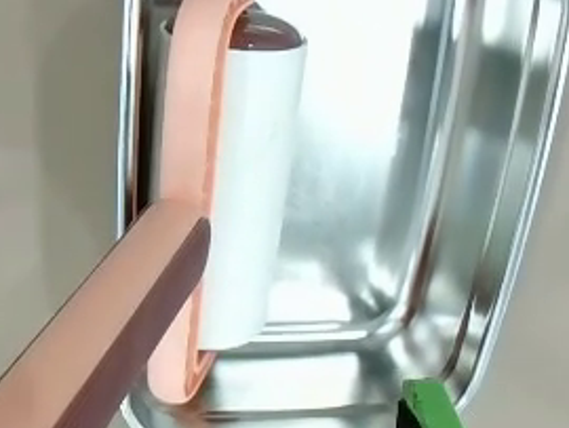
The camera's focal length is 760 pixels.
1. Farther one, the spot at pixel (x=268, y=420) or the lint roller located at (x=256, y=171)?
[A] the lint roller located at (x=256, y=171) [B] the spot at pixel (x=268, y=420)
[B] the spot at pixel (x=268, y=420)
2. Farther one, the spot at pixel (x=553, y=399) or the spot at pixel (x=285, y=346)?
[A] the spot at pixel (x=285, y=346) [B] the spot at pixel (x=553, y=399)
[B] the spot at pixel (x=553, y=399)
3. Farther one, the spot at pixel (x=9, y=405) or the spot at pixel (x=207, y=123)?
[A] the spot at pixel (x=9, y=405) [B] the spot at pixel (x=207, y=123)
[B] the spot at pixel (x=207, y=123)
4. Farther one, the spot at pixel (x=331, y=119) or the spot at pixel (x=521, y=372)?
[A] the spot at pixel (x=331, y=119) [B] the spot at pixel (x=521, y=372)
[B] the spot at pixel (x=521, y=372)
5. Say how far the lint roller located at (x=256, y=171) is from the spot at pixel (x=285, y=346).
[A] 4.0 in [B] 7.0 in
[A] 4.0 in
